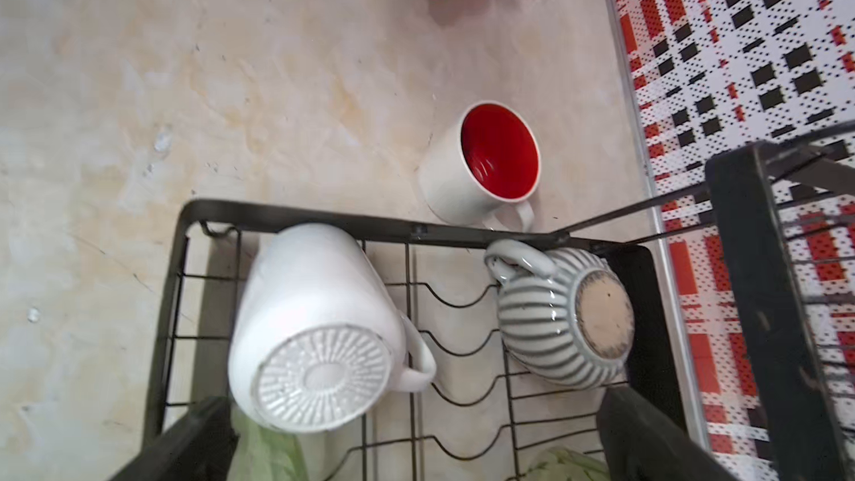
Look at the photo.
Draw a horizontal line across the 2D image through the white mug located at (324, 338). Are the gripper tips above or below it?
below
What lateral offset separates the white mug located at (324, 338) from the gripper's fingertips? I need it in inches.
left by 1.8 inches
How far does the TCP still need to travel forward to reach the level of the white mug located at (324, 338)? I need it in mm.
82 millimetres
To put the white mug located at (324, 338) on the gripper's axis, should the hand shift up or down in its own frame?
down
